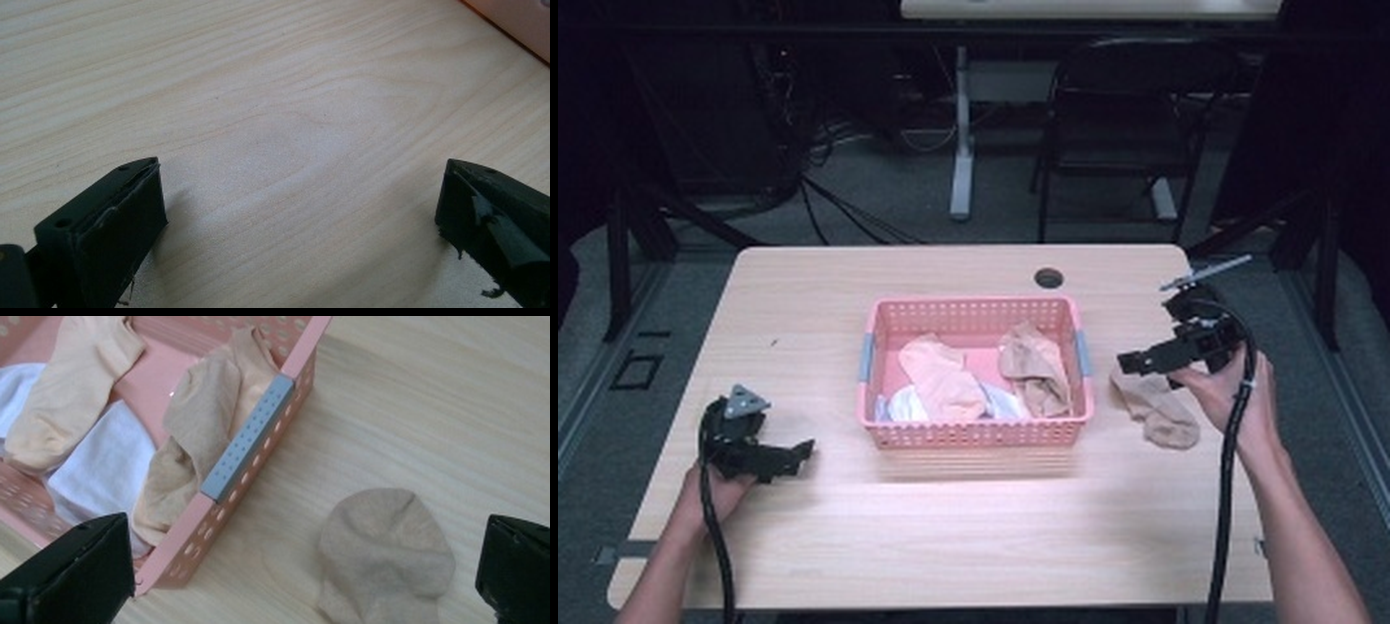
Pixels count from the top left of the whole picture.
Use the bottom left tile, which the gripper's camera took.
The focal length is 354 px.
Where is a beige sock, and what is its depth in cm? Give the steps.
Position in the image: (383, 576)
Edges: (320, 589), (440, 597)
Span in pixels = sqrt((440 - 320)**2 + (597 - 589)**2) = 120 px
Actual span ~ 7.7 cm
Distance = focal length * actual span / span in pixels = 354 * 7.7 / 120 = 22.7 cm
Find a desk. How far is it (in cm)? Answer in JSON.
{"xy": [455, 397], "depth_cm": 27.0}
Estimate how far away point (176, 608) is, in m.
0.243
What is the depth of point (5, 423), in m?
0.291
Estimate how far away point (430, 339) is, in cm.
28.8
